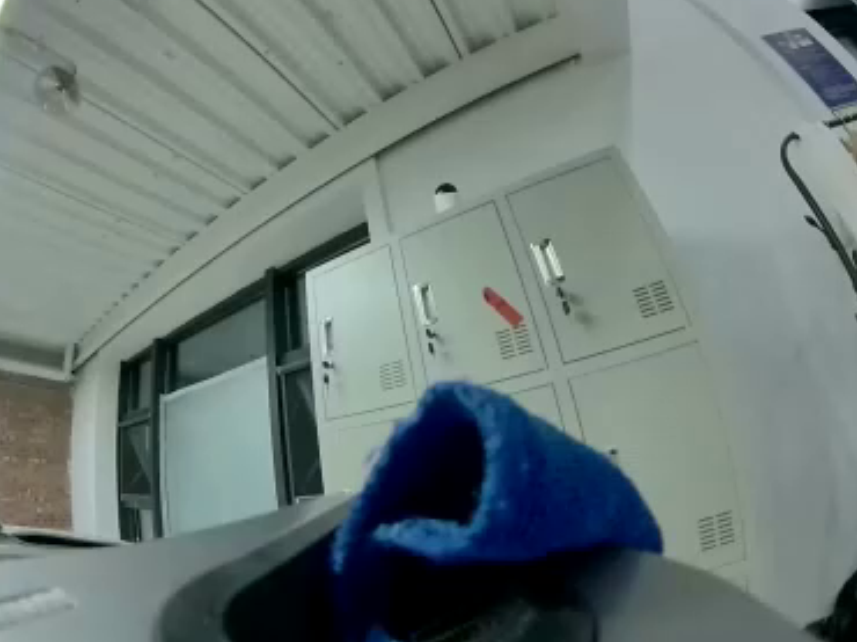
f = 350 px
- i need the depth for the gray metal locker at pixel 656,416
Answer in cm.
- 53 cm.
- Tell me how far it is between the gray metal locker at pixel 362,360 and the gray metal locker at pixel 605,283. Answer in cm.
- It comes to 58 cm.
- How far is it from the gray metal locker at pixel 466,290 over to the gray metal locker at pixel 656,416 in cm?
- roughly 46 cm
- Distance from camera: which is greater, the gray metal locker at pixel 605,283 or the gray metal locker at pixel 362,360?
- The gray metal locker at pixel 362,360.
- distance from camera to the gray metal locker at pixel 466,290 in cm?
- About 78 cm from the camera.
